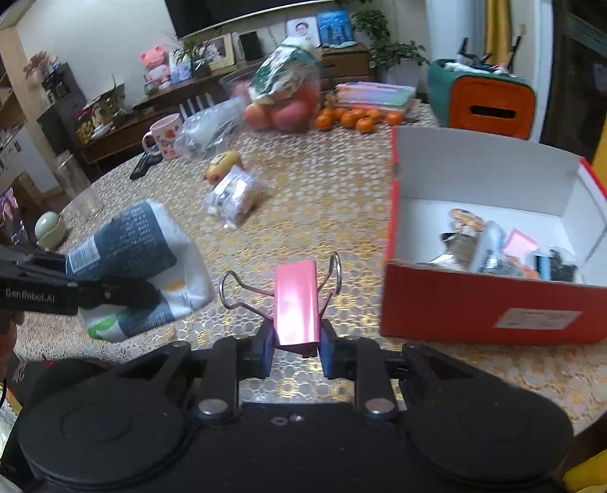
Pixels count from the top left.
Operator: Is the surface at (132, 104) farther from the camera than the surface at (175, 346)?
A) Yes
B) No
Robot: A) Yes
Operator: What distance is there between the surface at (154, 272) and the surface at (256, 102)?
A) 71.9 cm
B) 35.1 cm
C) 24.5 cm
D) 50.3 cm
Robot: D) 50.3 cm
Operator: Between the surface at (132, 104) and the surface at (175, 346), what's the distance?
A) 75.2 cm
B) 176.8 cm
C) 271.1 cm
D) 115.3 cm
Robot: C) 271.1 cm
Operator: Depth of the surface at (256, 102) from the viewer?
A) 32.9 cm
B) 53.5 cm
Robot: B) 53.5 cm
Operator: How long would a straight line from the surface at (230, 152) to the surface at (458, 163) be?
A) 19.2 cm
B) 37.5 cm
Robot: B) 37.5 cm
